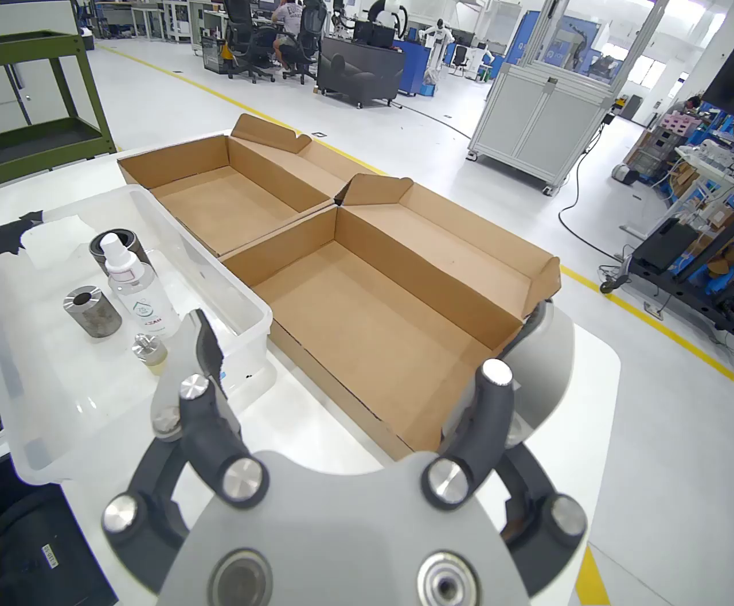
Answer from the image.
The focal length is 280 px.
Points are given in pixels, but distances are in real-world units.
Prompt: Tell me the distance between the point at (558, 117) and the point at (545, 3). Roughly is fine.
Response: 0.8m

Prompt: Do you think the point at (184, 37) or the point at (397, 403) is closer to the camera?
Response: the point at (397, 403)

Prompt: Which is the more distant of the point at (558, 117) and the point at (481, 59)?
Response: the point at (481, 59)

